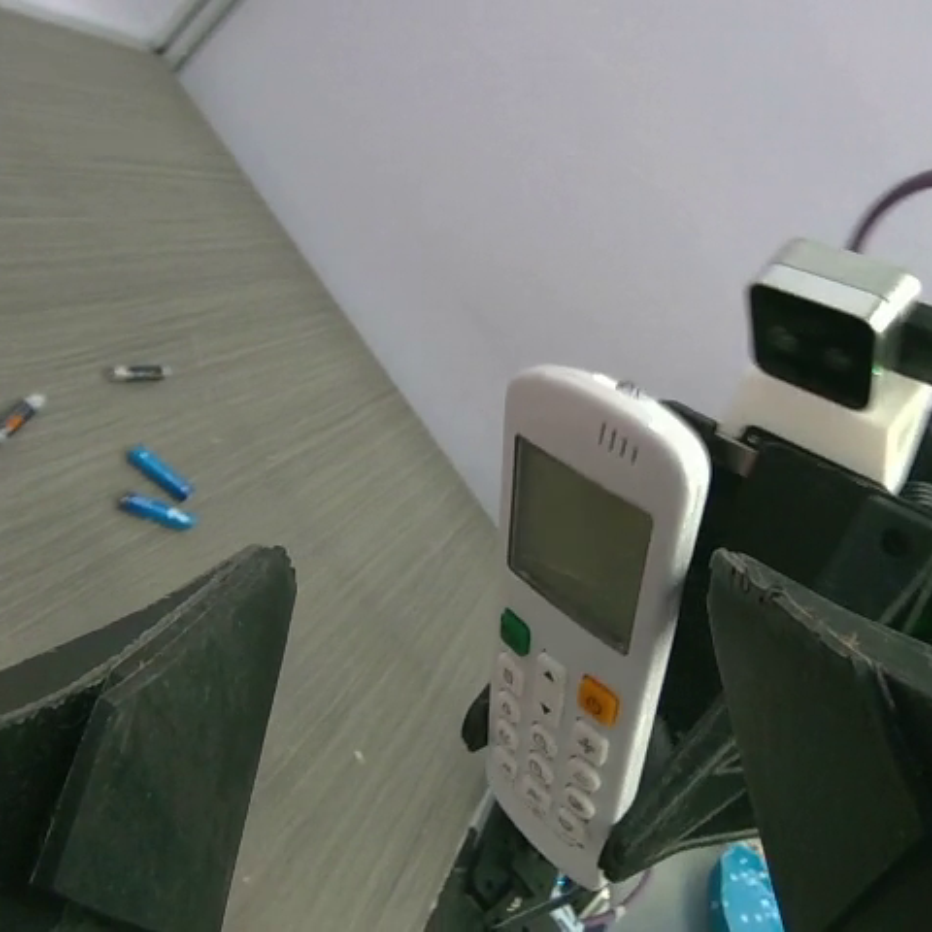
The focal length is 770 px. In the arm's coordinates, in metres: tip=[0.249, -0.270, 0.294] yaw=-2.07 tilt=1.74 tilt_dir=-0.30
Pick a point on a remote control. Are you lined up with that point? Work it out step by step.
Remote control: pixel (583, 622)
Spot straight below the gripper: (499, 563)
Offset right in the image ≈ 0.028 m
Offset up in the image ≈ 0.004 m
Image right, in the arm's axes = (cos(yaw), sin(yaw)) = (cos(-2.07), sin(-2.07)) = (-0.479, -0.878)
Image up, in the arm's axes = (-sin(yaw), cos(yaw)) = (0.878, -0.479)
Move = offset right · image right + offset up · image up = 0.028 · (-0.479, -0.878) + 0.004 · (0.878, -0.479) = (-0.010, -0.027) m
Goal = tip + move = (0.249, -0.270) + (-0.010, -0.027) = (0.239, -0.297) m
Length of the move = √((-0.010)² + (-0.027)²) = 0.029 m
Lined up (within 0.02 m)? 0.029 ≥ 0.02, so no
